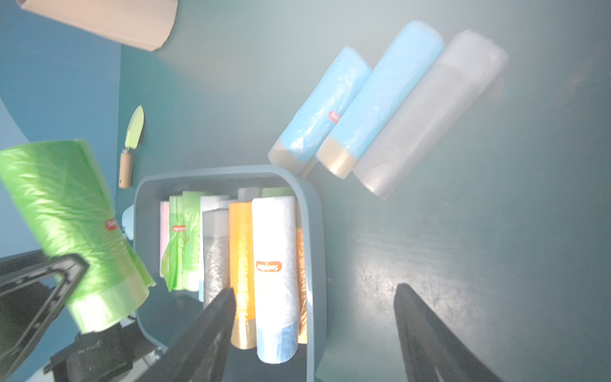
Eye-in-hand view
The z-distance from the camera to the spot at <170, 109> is forty-six centimetres.
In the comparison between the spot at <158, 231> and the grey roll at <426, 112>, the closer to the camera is the grey roll at <426, 112>.
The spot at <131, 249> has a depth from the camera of nineteen centimetres.
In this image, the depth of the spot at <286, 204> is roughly twenty-two centimetres.
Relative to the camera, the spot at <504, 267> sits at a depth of nineteen centimetres.
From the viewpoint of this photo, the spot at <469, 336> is twenty centimetres away.
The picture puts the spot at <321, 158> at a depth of twenty-four centimetres.
